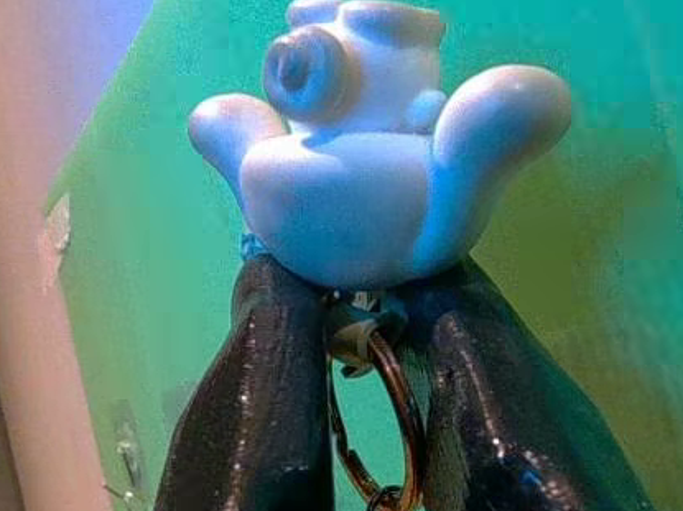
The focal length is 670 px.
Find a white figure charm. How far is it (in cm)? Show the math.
Pixel: (371, 193)
Edges: (268, 49), (484, 221)
Size in the image = √((484 − 268)² + (221 − 49)²) = 276 px
True size ≈ 3.5 cm
Depth = focal length × true size ÷ size in the image = 670 × 3.5 ÷ 276 = 8.5 cm
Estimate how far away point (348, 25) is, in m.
0.086
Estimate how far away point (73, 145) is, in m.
0.338
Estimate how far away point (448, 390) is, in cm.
7.0
